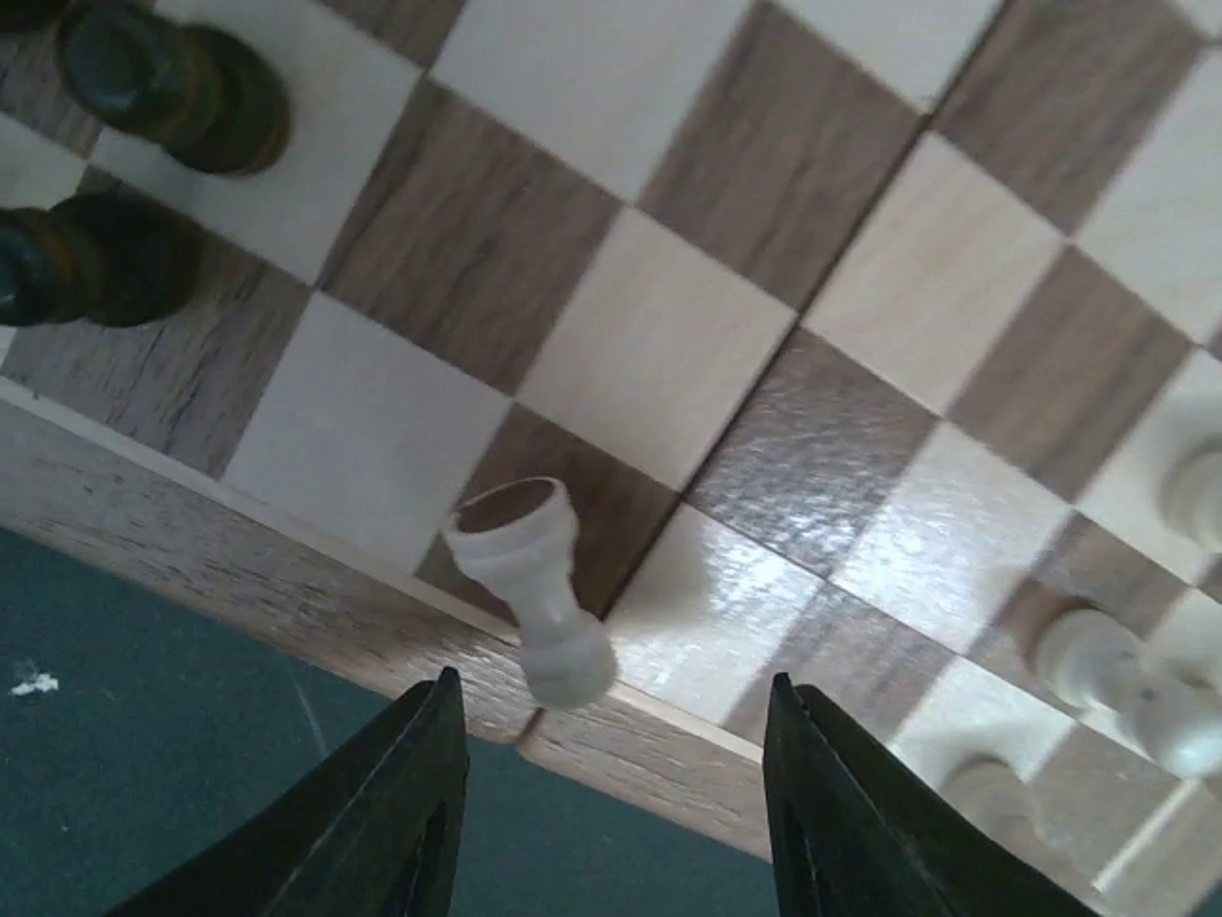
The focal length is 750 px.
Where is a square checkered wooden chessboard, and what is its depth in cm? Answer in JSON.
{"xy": [837, 287], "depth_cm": 10.5}
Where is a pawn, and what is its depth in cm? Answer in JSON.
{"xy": [184, 86], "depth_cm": 6.9}
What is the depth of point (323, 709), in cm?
14.4
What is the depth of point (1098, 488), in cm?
12.0
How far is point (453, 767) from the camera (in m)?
0.090
